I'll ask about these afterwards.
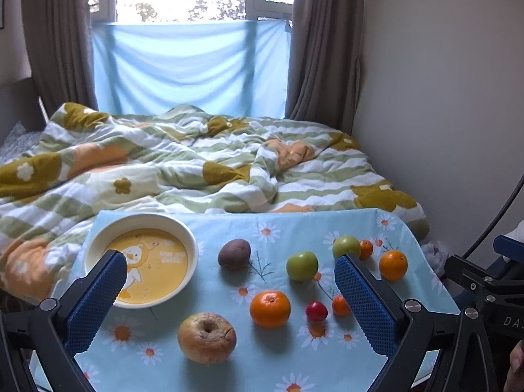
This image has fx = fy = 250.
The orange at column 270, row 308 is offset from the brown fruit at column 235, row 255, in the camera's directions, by 1.8 inches to the right, 2.0 inches down and 3.3 inches back.
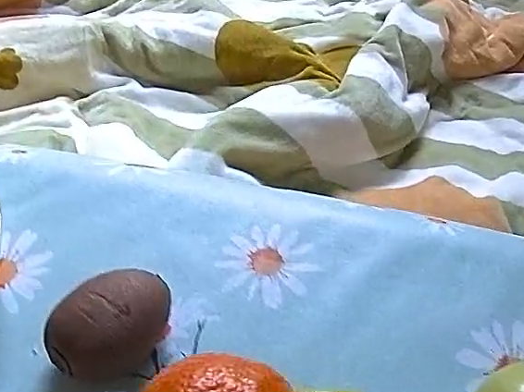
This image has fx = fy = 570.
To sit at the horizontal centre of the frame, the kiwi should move right.
